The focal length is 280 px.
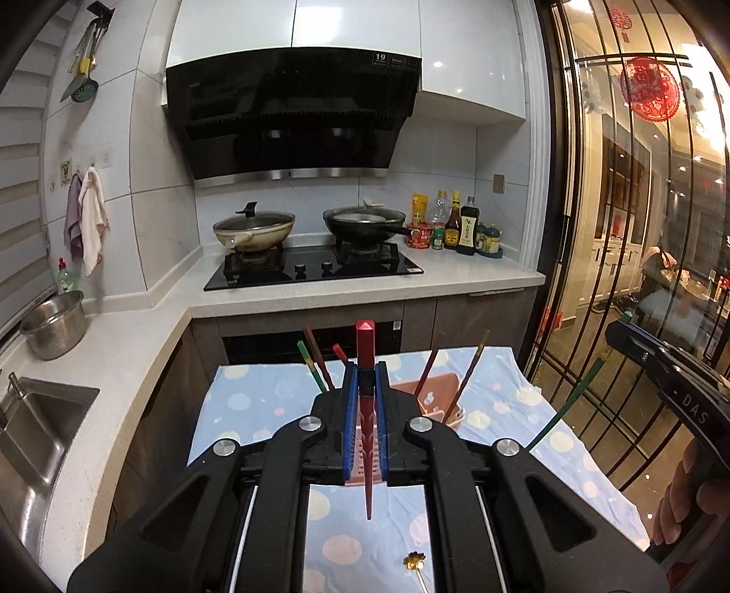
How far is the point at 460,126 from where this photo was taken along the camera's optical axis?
1.259 meters

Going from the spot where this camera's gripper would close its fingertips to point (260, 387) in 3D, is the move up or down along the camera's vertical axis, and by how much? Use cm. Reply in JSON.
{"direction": "down", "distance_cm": 15.1}

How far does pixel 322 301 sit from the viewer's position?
32.35 inches

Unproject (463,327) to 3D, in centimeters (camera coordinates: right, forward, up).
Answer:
(37.0, 102.0, -11.9)

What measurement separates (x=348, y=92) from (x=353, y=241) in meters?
0.561

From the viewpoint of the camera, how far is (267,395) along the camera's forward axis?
1.655 ft

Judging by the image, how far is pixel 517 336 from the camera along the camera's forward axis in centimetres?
114.2

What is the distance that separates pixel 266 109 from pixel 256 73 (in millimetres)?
145

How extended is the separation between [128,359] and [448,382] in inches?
26.36

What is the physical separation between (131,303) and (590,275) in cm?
183.1

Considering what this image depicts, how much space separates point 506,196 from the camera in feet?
3.859

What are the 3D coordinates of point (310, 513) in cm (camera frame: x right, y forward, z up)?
(-7.7, 29.5, -29.8)

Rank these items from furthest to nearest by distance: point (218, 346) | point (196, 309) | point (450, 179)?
point (450, 179) > point (218, 346) > point (196, 309)

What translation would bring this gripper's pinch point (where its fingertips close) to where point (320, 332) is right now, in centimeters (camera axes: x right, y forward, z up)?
(-14.5, 75.2, -8.1)

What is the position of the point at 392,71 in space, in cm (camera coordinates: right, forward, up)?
(9.3, 74.0, 77.9)

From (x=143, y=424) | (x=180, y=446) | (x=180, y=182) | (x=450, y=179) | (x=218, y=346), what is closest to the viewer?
(x=143, y=424)

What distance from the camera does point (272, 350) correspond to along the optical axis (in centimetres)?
86.2

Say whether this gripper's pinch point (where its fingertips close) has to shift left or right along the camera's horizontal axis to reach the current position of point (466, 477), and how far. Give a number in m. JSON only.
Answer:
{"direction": "right", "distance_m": 0.022}

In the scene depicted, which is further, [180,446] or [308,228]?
[308,228]

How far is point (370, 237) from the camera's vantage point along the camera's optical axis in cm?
102.6

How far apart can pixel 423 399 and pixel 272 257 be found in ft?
2.769

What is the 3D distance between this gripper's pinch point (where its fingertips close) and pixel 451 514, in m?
0.093

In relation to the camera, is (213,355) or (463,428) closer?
(463,428)

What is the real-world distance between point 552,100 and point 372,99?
767mm

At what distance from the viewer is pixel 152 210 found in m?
0.692

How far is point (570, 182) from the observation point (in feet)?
2.871

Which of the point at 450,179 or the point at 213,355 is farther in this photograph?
the point at 450,179
